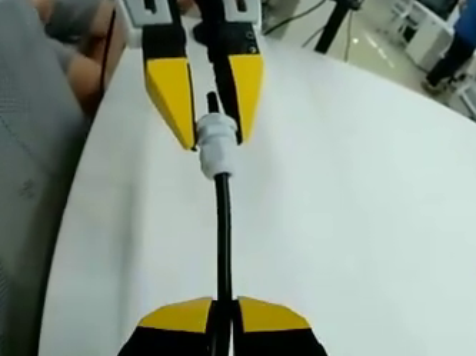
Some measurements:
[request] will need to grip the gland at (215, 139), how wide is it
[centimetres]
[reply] 1.9 centimetres
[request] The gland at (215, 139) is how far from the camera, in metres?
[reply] 0.153 metres
